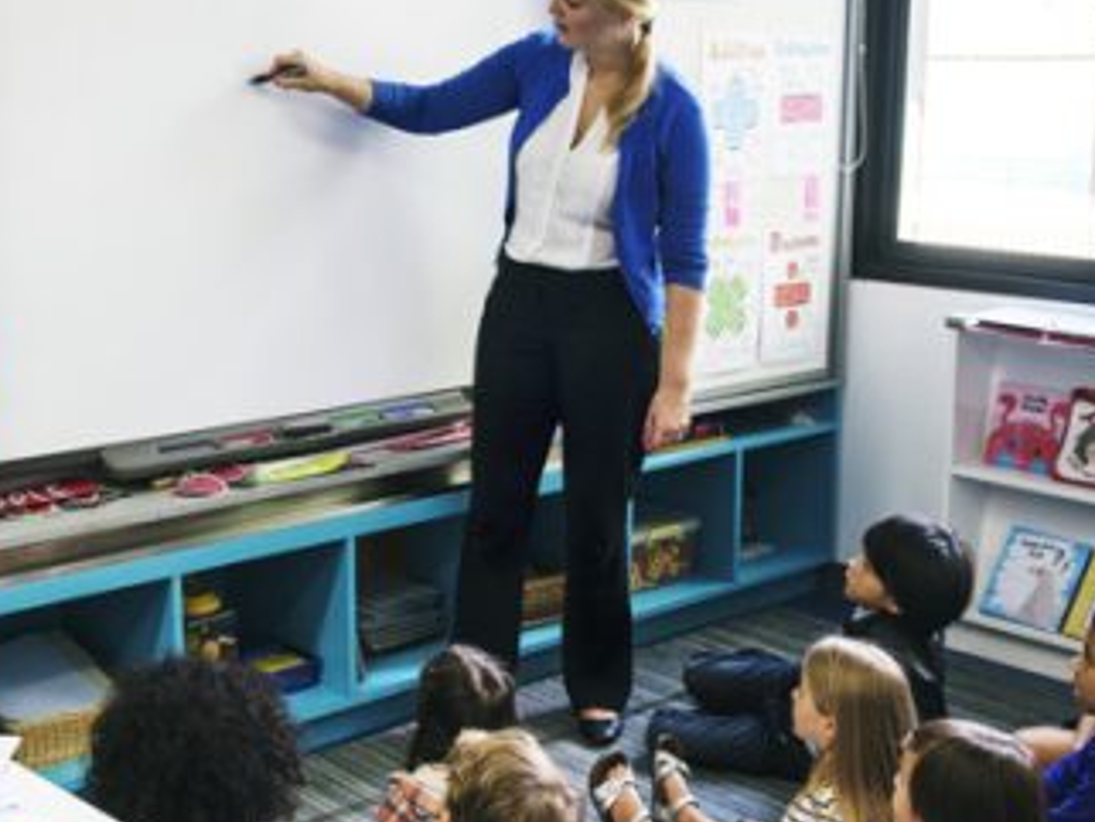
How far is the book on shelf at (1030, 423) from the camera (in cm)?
382.0
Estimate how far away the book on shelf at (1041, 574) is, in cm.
380.9
